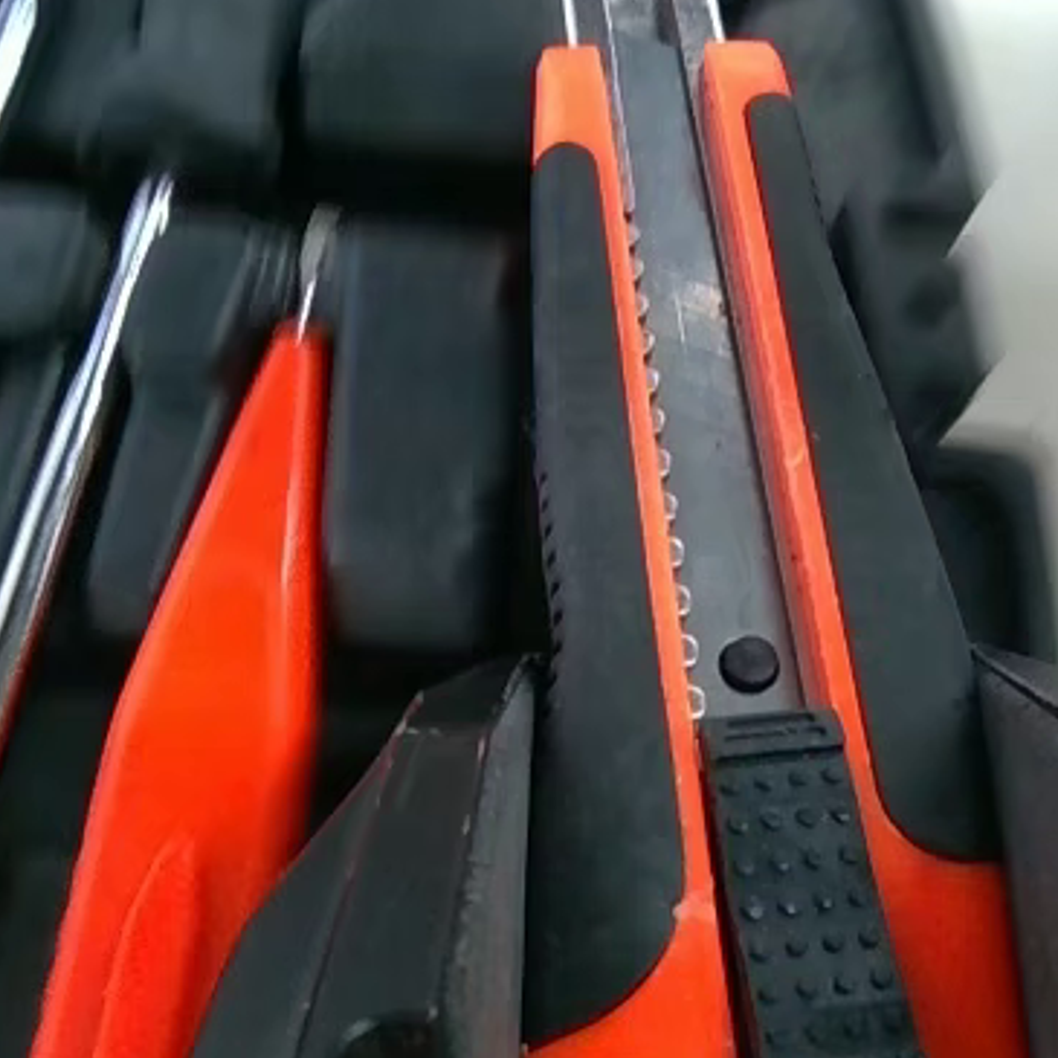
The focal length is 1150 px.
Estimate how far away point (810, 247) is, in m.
0.125
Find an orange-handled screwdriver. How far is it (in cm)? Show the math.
Position in the image: (204, 775)
Endpoints: (106, 756), (303, 805)
Apparent size = sqrt((303 - 106)**2 + (805 - 756)**2) = 203 px
Actual size ~ 1.6 cm
Distance from the camera = focal length * actual size / apparent size = 1150 * 1.6 / 203 = 9.1 cm
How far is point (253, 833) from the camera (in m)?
0.088
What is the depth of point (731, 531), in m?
0.111
